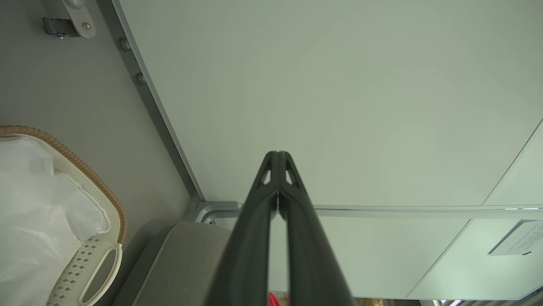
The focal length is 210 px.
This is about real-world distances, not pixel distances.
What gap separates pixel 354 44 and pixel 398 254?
101.2 centimetres

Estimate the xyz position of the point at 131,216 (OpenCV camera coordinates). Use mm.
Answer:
(-424, 215, 608)

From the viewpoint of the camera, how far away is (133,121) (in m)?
0.624

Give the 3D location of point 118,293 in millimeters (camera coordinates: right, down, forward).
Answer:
(-409, 394, 523)

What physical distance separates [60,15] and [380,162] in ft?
2.917

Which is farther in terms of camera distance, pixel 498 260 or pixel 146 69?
pixel 498 260

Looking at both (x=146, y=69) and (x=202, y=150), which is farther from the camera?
(x=202, y=150)

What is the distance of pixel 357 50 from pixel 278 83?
8.12 inches

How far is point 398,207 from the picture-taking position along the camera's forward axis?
31.56 inches

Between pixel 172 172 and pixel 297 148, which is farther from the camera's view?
pixel 172 172

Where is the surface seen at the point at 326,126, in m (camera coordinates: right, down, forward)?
(0.163, -0.057, 0.623)

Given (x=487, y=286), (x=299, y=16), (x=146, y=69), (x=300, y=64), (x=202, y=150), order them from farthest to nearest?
(x=487, y=286) > (x=202, y=150) > (x=146, y=69) > (x=300, y=64) > (x=299, y=16)

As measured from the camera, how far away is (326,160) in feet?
2.310

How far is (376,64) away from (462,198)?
0.630 meters

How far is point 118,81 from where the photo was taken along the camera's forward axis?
574 millimetres

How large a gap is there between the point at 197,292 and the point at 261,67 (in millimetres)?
579

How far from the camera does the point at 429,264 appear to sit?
101.6cm

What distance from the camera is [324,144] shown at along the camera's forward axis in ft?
2.180

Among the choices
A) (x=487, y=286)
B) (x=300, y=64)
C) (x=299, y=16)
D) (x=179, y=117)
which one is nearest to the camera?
(x=299, y=16)

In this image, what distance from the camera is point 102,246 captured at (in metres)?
0.392

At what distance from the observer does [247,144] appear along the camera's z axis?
704 mm

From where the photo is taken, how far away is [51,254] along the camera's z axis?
1.121ft

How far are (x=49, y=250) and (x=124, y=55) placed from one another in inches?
20.38
